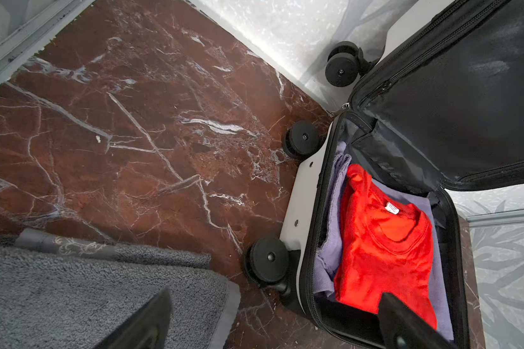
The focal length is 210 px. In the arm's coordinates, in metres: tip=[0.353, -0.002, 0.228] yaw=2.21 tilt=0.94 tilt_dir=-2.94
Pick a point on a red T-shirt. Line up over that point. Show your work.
Red T-shirt: pixel (388, 243)
Going straight down, the gripper lands at: (192, 284)
Gap right in the picture ≈ 0.323 m
Gap up in the picture ≈ 0.052 m
Picture right, in the arm's axes = (cos(yaw), sin(yaw)) = (cos(2.21), sin(2.21)) = (-0.597, 0.803)
Picture up, in the arm's axes = (-sin(yaw), cos(yaw)) = (-0.803, -0.597)
Move = gap right × picture right + gap up × picture up = 0.323 × (-0.597, 0.803) + 0.052 × (-0.803, -0.597) = (-0.235, 0.228) m
Goal = tip + move = (0.353, -0.002) + (-0.235, 0.228) = (0.118, 0.226) m
Distance to move = √((-0.235)² + 0.228²) = 0.327 m
Lined up to begin with (within 0.02 m)? 0.327 ≥ 0.02, so no
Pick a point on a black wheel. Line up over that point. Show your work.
Black wheel: pixel (342, 66)
Going straight down, the gripper lands at: (192, 284)
Gap right in the picture ≈ 0.195 m
Gap up in the picture ≈ 0.323 m
Picture right, in the arm's axes = (cos(yaw), sin(yaw)) = (cos(2.21), sin(2.21)) = (-0.597, 0.803)
Picture up, in the arm's axes = (-sin(yaw), cos(yaw)) = (-0.803, -0.597)
Move = gap right × picture right + gap up × picture up = 0.195 × (-0.597, 0.803) + 0.323 × (-0.803, -0.597) = (-0.376, -0.036) m
Goal = tip + move = (0.353, -0.002) + (-0.376, -0.036) = (-0.023, -0.038) m
Distance to move = √((-0.376)² + (-0.036)²) = 0.378 m
Lined up to begin with (within 0.02 m)? 0.378 ≥ 0.02, so no
